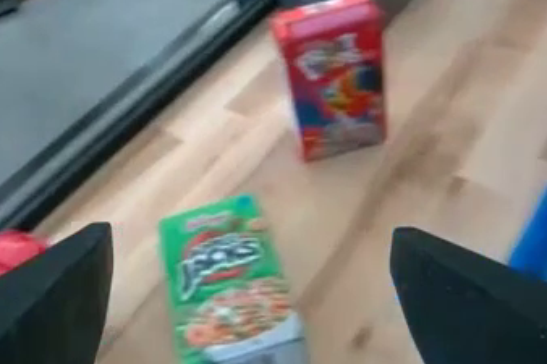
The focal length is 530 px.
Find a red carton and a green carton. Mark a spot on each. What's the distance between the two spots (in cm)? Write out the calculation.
Red carton: at (334, 76), depth ~ 39.5 cm
Green carton: at (227, 283), depth ~ 33.9 cm
Offset in the image plane ~ 16.5 cm
Depth offset = 39.5 - 33.9 = 5.6 cm
Distance = sqrt(offset in the image plane**2 + depth offset**2) = sqrt(16.5**2 + 5.6**2) = 17.4 cm
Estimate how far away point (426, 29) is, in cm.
54.5
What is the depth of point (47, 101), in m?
2.352
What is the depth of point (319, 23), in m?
0.372
